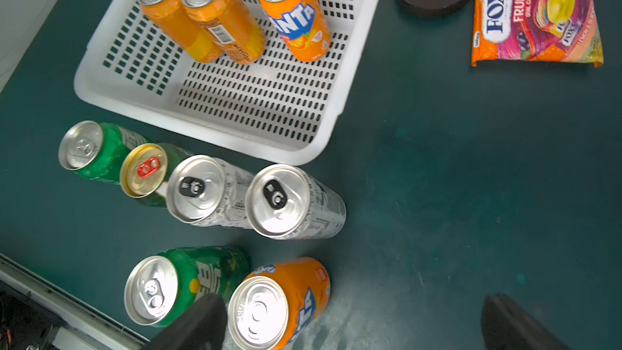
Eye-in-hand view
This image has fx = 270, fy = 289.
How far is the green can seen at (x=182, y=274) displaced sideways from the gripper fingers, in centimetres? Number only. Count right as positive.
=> -15
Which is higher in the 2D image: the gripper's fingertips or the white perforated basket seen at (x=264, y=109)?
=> The white perforated basket seen at (x=264, y=109)
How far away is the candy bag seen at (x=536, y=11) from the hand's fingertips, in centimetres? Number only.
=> 42
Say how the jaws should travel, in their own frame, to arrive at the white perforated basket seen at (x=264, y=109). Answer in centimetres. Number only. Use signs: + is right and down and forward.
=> [-13, 3, 33]
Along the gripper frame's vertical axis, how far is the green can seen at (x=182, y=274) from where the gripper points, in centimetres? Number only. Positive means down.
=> 11
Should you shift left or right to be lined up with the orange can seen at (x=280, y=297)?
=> left
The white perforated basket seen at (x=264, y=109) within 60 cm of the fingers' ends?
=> Yep
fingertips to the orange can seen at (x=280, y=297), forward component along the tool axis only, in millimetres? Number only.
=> 90
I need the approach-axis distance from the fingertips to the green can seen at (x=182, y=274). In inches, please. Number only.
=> 4
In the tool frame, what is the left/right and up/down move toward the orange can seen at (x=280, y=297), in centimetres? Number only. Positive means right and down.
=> [-6, 11]
